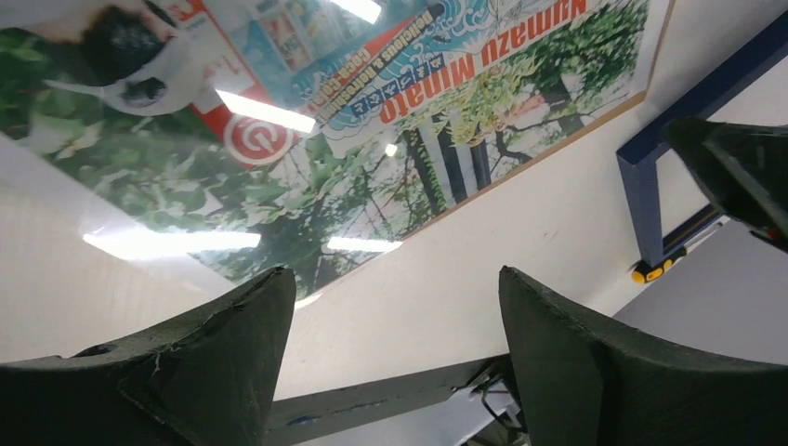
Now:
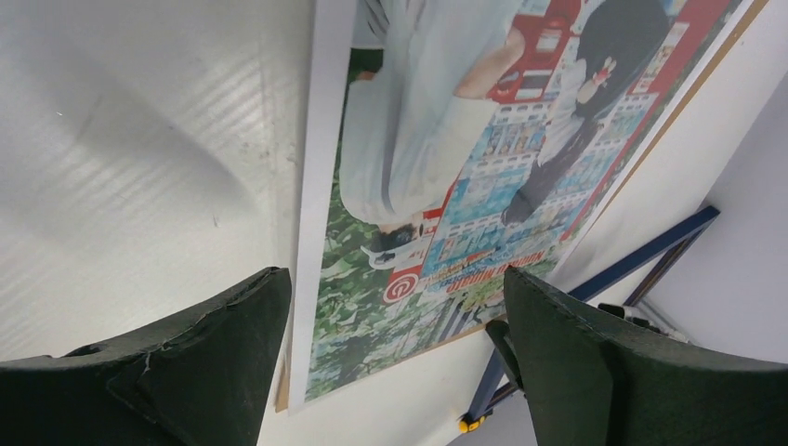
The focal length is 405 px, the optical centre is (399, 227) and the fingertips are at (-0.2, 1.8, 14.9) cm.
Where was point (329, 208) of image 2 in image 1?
out of view
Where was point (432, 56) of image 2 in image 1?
out of view
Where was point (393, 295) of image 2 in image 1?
[256, 150]
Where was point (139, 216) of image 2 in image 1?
out of view
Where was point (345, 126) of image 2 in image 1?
out of view
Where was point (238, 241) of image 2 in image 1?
out of view
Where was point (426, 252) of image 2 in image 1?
[239, 58]
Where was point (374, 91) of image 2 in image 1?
out of view
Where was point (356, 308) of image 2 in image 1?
[200, 187]
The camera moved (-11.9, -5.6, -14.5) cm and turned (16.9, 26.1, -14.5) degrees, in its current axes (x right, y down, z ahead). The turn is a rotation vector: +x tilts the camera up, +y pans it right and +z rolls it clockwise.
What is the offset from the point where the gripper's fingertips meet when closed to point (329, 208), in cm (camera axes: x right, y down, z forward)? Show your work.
Same point in image 1: out of view, so can't triangulate
Depth by eye ~ 18.8 cm
Right of the camera = (x - centre x) * depth / focal length = (329 - 399) * 18.8 / 405 = -3.2 cm
Down from the camera = (y - centre y) * depth / focal length = (208 - 227) * 18.8 / 405 = -0.9 cm
From the fingertips = (right, down, depth) - fingertips = (-3.2, -0.9, 18.8) - (-0.2, 1.8, 14.9) = (-3.0, -2.7, 3.9) cm
Between the fingers? no
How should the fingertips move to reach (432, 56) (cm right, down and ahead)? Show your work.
Same point in image 1: out of view, so can't triangulate
Depth by eye ~ 16.2 cm
Right of the camera = (x - centre x) * depth / focal length = (432 - 399) * 16.2 / 405 = 1.3 cm
Down from the camera = (y - centre y) * depth / focal length = (56 - 227) * 16.2 / 405 = -6.8 cm
From the fingertips = (right, down, depth) - fingertips = (1.3, -6.8, 16.2) - (-0.2, 1.8, 14.9) = (1.5, -8.6, 1.3) cm
Between the fingers? no
